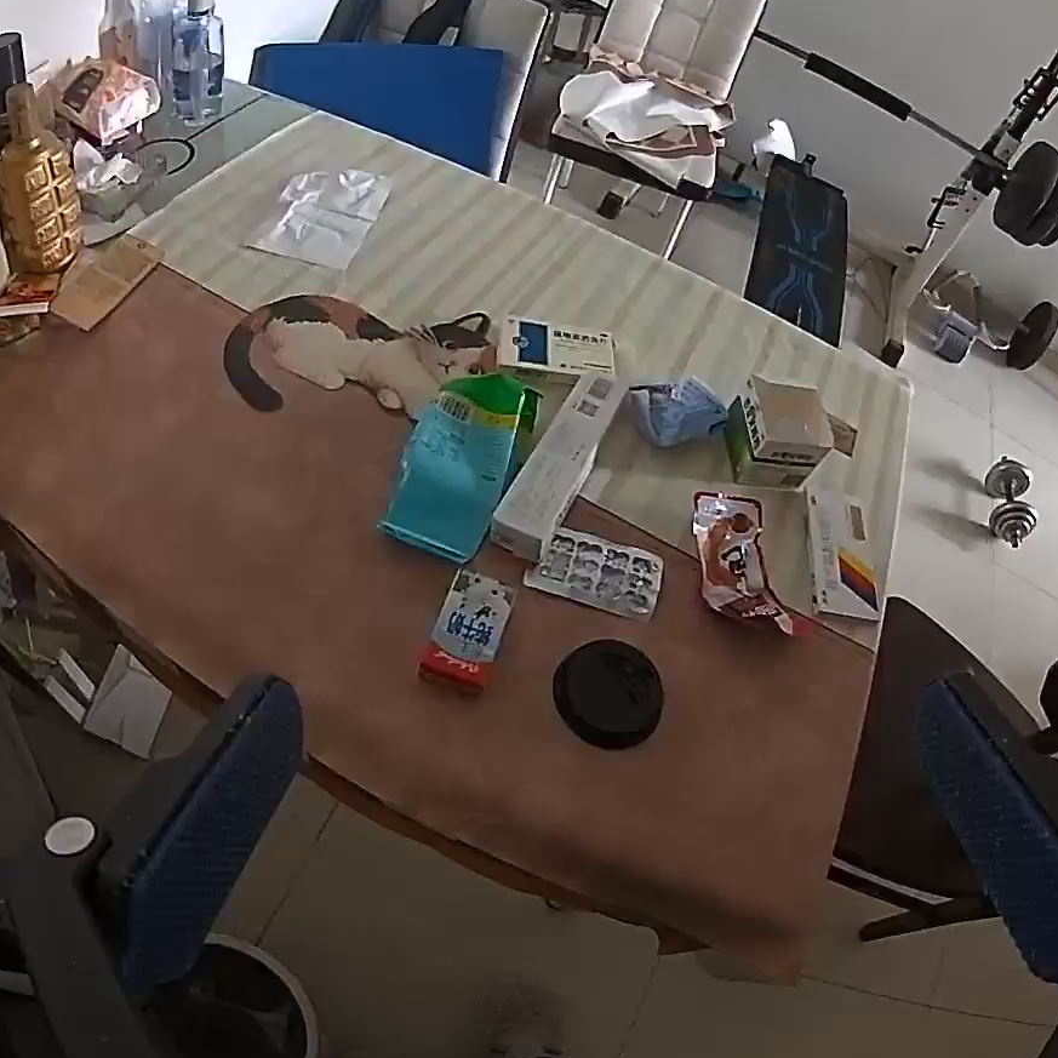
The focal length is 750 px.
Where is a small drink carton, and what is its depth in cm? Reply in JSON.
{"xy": [470, 627], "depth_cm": 52.9}
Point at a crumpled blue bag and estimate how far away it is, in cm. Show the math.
Location: (676, 411)
Edge pixels: (634, 419), (727, 405)
Size in the image = √((727 - 634)² + (419 - 405)²) = 94 px
Real size ≈ 9.4 cm
Depth = focal length × real size / size in the image = 750 × 9.4 / 94 = 75.0 cm
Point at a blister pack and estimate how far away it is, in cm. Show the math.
Location: (598, 575)
Edge pixels: (541, 556), (659, 591)
Size in the image = √((659 - 541)² + (591 - 556)²) = 123 px
Real size ≈ 10.5 cm
Depth = focal length × real size / size in the image = 750 × 10.5 / 123 = 64.0 cm
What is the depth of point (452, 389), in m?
0.642
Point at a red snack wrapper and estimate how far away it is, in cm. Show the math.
Location: (737, 568)
Edge pixels: (714, 491), (750, 622)
Size in the image = √((750 - 714)² + (622 - 491)²) = 136 px
Real size ≈ 12.5 cm
Depth = focal length × real size / size in the image = 750 × 12.5 / 136 = 68.9 cm
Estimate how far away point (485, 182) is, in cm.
91.6
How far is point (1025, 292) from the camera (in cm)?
243.8
